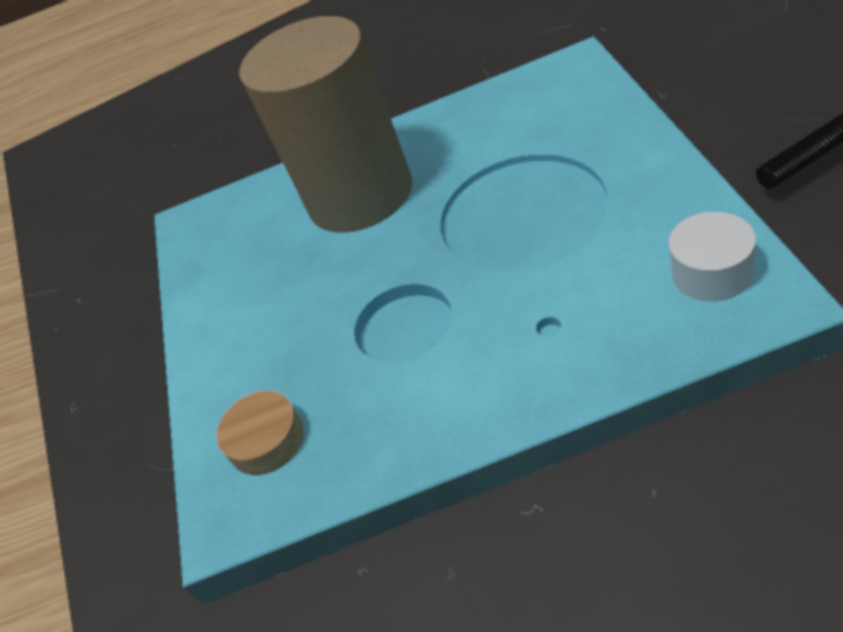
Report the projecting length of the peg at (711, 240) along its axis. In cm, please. 1.3 cm
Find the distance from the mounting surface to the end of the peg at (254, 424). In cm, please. 0.8 cm
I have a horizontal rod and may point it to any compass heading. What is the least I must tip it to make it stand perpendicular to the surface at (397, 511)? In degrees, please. 1°
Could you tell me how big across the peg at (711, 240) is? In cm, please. 2.2 cm
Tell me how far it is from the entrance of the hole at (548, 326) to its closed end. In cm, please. 0.4 cm
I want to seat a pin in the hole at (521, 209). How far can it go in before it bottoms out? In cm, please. 0.3 cm
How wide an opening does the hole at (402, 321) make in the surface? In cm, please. 3.1 cm
